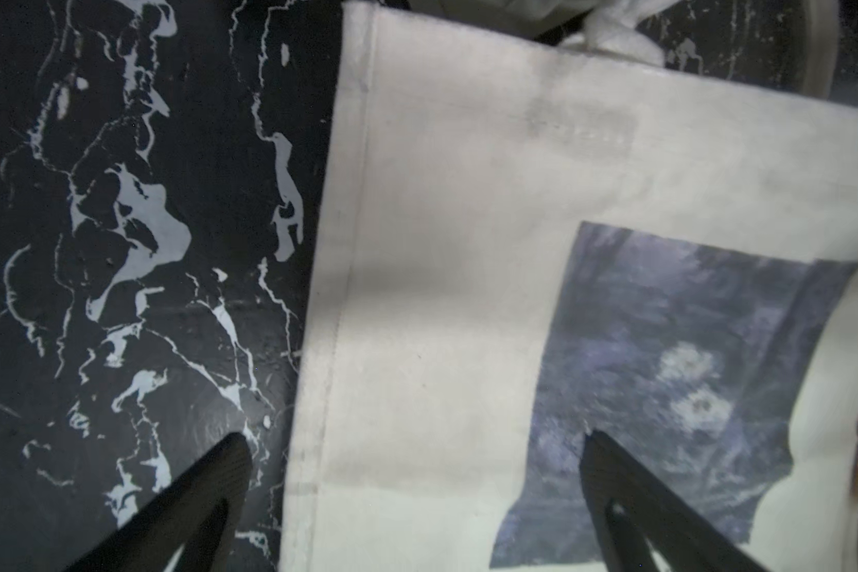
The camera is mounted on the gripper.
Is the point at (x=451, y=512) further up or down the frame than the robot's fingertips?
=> down
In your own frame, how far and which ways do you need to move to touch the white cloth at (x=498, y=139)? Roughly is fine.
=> right by 3cm; up by 7cm; forward by 8cm
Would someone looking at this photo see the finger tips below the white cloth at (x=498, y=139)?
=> yes
